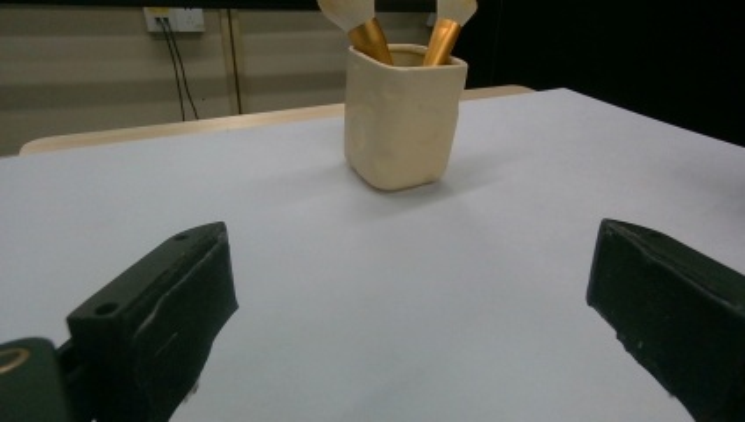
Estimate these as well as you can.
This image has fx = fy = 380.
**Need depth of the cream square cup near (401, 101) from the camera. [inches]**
From the viewpoint of this photo, the cream square cup near (401, 101) is 11.3in away.

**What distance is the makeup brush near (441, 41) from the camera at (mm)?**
Measured from the camera, the makeup brush near (441, 41) is 313mm away.

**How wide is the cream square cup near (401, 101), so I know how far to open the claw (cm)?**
The physical width of the cream square cup near (401, 101) comes out to 9.6cm.

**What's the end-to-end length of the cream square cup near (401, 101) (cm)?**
The length of the cream square cup near (401, 101) is about 13.6cm.

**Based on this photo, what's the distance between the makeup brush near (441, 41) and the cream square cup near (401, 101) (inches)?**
The makeup brush near (441, 41) and the cream square cup near (401, 101) are 2.8in apart.

